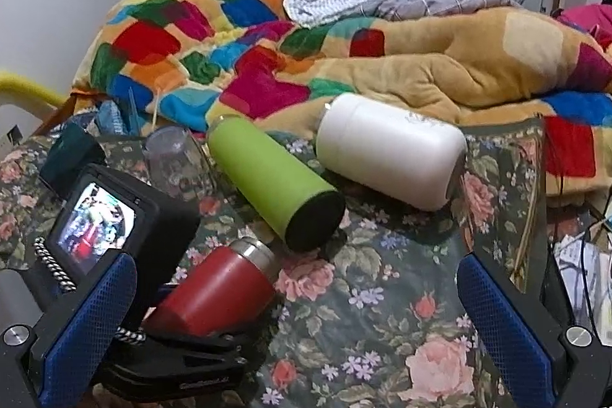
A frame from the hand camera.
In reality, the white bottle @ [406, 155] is 7.9 cm wide.
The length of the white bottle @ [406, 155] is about 13.8 cm.
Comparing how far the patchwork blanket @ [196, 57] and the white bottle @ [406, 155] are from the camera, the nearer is the white bottle.
